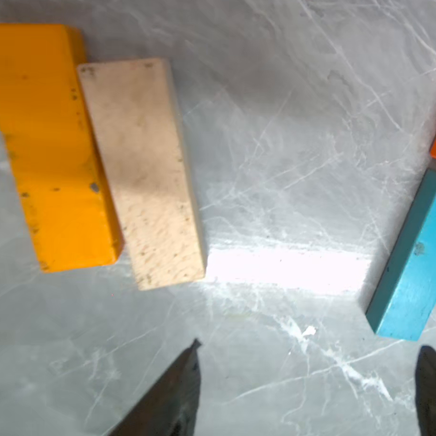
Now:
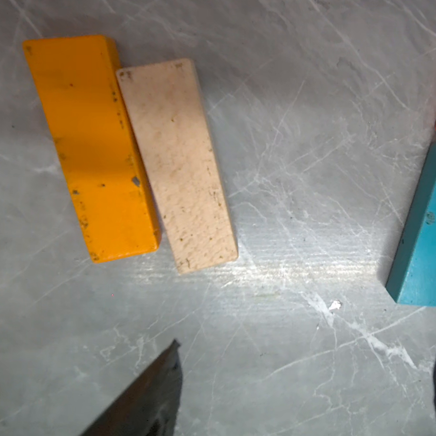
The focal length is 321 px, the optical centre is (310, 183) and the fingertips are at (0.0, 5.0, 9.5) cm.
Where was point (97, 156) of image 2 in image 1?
[51, 157]
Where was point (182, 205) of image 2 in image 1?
[145, 217]
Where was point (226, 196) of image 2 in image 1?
[196, 210]
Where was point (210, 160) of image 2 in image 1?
[178, 171]
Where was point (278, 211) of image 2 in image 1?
[254, 229]
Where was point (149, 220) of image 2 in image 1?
[108, 231]
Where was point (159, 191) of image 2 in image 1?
[120, 200]
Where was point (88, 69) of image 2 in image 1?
[46, 62]
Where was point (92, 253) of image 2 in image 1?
[42, 261]
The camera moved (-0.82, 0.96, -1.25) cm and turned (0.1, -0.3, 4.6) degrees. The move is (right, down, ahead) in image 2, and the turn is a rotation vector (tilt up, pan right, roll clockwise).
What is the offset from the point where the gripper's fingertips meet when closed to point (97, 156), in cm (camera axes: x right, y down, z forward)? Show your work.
In image 1: (51, 157)
Lens distortion: small
Corrected for the turn = (51, 157) rotated by (-0.1, 0.3, -4.6) degrees = (53, 178)
Parallax in x = 53 - 97 = -44 px
Pixels from centre = 53 - 310 = -257 px
Depth = (focal length · move right - pixels from centre · move ahead) / parallax = (321 · (-0.82) - (-257) · (-1.25)) / (-44) = (-263.22 - 321.25) / (-44) = -584.47 / (-44) = 13.3 cm
Right of the camera = (x - centre x) · depth / focal length = (97 - 310) · 13.3 / 321 = -8.8 cm
Down from the camera = (y - centre y) · depth / focal length = (156 - 183) · 13.3 / 321 = -1.1 cm
Offset = (right, down, depth) - fingertips = (-8.8, -1.1, 13.3) - (0.0, 5.0, 9.5) = (-8.8, -6.1, 3.8) cm
Would the fingertips close on that exact spot? no
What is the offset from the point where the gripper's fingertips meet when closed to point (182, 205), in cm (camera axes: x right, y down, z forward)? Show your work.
In image 1: (145, 217)
Lens distortion: small
Corrected for the turn = (145, 217) rotated by (-0.1, 0.3, -4.6) degrees = (150, 231)
Parallax in x = 150 - 182 = -32 px
Pixels from centre = 150 - 310 = -160 px
Depth = (focal length · move right - pixels from centre · move ahead) / parallax = (321 · (-0.82) - (-160) · (-1.25)) / (-32) = (-263.22 - 200) / (-32) = -463.22 / (-32) = 14.5 cm
Right of the camera = (x - centre x) · depth / focal length = (182 - 310) · 14.5 / 321 = -5.8 cm
Down from the camera = (y - centre y) · depth / focal length = (205 - 183) · 14.5 / 321 = 1.0 cm
Offset = (right, down, depth) - fingertips = (-5.8, 1.0, 14.5) - (0.0, 5.0, 9.5) = (-5.8, -4.0, 5.0) cm
Would the fingertips close on that exact spot? no
